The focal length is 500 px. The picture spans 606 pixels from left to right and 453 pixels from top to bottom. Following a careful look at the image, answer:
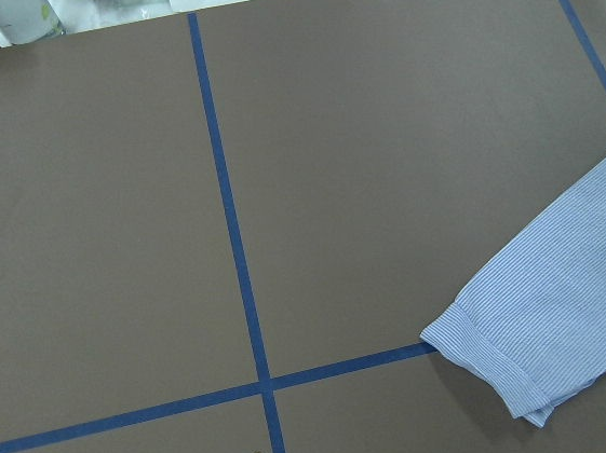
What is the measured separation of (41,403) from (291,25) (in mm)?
441

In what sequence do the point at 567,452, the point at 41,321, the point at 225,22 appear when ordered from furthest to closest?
the point at 225,22 → the point at 41,321 → the point at 567,452

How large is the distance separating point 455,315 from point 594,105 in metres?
0.270

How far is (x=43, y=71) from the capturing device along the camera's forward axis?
52.5 cm

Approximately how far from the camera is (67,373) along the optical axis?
0.422 meters

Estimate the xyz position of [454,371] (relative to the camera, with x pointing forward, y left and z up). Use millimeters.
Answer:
(426, -128, -123)

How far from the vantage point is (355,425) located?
1.344 ft

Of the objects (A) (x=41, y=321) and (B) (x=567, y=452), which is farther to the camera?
(A) (x=41, y=321)

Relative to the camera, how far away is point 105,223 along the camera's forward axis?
0.468 metres

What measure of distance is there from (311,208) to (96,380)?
0.241m

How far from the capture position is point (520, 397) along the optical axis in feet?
1.314

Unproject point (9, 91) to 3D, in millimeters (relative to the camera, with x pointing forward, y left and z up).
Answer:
(517, 304, 141)

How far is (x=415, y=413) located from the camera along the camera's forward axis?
0.414m

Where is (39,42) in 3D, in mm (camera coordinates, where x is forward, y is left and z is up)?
(537, 283, 198)

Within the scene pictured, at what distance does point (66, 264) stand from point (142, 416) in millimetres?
154

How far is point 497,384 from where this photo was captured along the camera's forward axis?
40.1 centimetres

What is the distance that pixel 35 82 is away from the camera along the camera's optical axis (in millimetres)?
521

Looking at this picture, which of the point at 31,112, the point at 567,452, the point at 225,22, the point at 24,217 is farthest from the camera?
the point at 225,22

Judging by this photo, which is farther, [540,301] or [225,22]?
[225,22]

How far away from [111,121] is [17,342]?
22.7 cm

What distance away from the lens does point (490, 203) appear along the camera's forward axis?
47.8 centimetres

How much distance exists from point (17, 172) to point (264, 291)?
0.270 meters
